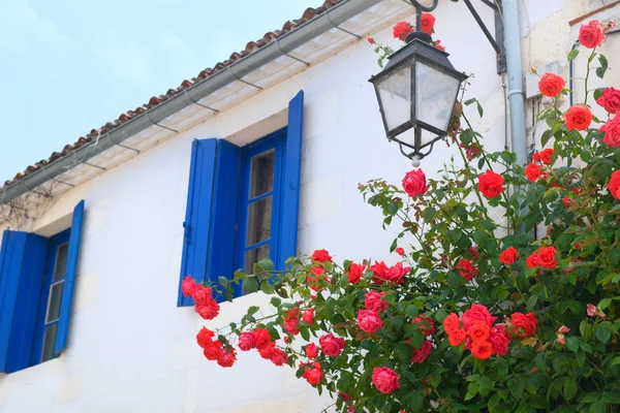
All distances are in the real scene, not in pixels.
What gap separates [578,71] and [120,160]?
446 cm

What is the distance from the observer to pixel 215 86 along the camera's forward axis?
7141 mm

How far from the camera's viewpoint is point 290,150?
22.0ft

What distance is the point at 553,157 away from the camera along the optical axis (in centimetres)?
450

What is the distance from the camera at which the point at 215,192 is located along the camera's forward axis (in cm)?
721

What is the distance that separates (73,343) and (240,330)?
11.2ft

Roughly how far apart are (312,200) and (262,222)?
773mm

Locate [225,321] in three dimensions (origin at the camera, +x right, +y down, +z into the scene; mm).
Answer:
(-579, 792, 6676)

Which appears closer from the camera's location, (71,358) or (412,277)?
(412,277)

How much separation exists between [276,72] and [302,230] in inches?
51.2

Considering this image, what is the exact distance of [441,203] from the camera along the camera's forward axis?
487 cm

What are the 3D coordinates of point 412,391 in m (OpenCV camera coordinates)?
(0.48, 0.86, 4.50)

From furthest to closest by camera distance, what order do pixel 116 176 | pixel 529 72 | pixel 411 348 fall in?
pixel 116 176 → pixel 529 72 → pixel 411 348

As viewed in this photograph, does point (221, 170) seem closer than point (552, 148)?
No

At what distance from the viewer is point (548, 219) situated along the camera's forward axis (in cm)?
450

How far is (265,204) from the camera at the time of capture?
284 inches

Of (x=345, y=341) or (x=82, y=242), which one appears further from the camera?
(x=82, y=242)

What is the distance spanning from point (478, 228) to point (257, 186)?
121 inches

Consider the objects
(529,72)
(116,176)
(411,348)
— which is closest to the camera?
(411,348)

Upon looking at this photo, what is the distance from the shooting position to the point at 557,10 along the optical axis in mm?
5500

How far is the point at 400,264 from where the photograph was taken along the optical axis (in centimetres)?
489

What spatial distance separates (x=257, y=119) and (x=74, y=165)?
2098 millimetres

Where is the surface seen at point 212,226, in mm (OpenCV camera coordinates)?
(-711, 147, 7070)
